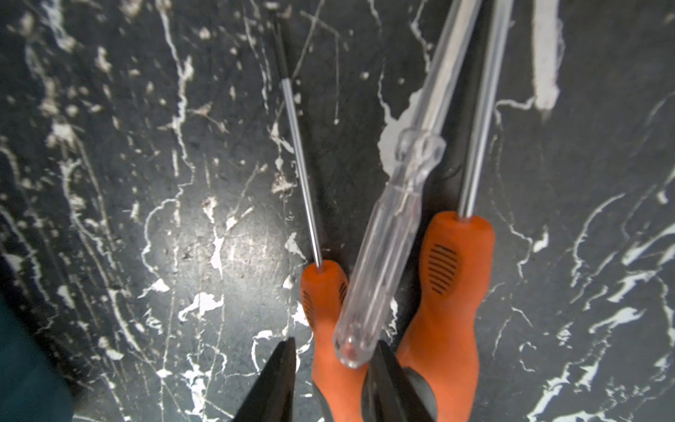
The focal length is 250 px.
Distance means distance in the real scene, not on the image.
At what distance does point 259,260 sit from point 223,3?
0.078 m

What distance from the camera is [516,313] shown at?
0.117 meters

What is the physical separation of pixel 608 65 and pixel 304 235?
0.356 ft

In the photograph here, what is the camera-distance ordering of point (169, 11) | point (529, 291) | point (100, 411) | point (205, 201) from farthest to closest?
1. point (100, 411)
2. point (529, 291)
3. point (205, 201)
4. point (169, 11)

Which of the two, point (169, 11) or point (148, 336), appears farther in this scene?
point (148, 336)

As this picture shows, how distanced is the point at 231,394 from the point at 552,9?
194mm

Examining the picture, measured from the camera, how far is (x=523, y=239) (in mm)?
101

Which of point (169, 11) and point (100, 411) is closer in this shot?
point (169, 11)

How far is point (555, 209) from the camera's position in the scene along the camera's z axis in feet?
0.316

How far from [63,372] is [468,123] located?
0.679ft

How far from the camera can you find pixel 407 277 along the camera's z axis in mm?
106

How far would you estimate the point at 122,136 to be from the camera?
8.0cm

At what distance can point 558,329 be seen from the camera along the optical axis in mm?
123

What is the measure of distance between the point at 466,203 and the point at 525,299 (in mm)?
63

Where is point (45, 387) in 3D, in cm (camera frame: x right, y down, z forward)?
(-12.9, 7.3, 11.1)

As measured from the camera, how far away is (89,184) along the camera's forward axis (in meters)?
0.086

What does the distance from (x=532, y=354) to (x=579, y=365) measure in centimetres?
3.0

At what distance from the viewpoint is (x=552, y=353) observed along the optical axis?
0.130 m

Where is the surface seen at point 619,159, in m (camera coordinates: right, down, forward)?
(0.098, -0.017, 0.089)

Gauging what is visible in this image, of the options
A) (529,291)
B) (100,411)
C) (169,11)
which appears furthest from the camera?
(100,411)

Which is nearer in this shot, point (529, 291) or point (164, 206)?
point (164, 206)

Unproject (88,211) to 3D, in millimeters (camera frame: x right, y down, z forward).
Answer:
(-89, 0, 90)

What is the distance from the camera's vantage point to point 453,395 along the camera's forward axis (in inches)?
3.59
